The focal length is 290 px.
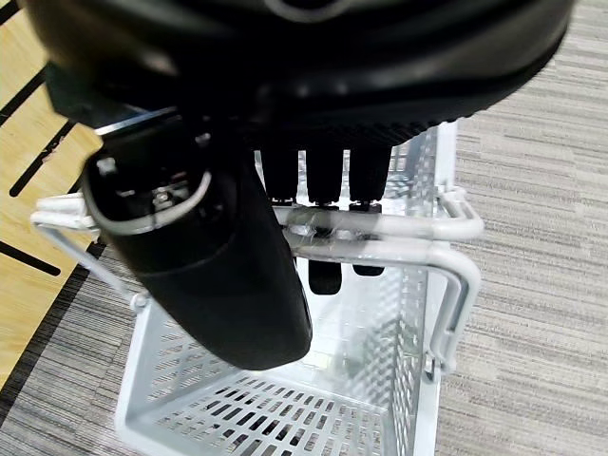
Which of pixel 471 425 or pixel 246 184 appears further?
pixel 471 425

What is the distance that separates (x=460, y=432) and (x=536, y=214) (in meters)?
0.537

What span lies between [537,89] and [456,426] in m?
1.023

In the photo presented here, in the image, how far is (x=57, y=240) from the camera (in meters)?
0.187

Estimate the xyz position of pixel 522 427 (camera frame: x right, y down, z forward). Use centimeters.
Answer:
(39.1, 33.9, 51.0)

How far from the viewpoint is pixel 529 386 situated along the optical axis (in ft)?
1.767

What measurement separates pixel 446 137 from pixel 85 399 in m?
0.819

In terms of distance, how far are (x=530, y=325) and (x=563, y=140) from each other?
0.577 m

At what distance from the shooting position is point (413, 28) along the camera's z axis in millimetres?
45

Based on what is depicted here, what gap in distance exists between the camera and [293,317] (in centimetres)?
7.9

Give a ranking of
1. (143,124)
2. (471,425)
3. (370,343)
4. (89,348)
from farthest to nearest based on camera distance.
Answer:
(89,348) → (471,425) → (370,343) → (143,124)

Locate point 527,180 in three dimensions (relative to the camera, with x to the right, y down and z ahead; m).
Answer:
(0.592, -0.151, 0.760)

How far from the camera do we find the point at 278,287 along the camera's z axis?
70 millimetres

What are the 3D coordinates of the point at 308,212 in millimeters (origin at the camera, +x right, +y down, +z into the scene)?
(2, -9, 102)

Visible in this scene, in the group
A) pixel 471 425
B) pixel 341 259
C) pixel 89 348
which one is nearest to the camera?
pixel 341 259

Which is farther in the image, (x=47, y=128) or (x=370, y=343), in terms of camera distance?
(x=47, y=128)

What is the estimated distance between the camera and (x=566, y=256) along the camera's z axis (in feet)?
2.129

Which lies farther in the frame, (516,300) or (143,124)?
(516,300)

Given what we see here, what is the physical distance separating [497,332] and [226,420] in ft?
1.834

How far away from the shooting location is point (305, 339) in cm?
9.0

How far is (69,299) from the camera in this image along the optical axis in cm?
70.5

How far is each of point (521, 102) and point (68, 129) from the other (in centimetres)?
121.2

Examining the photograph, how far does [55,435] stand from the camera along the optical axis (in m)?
0.586
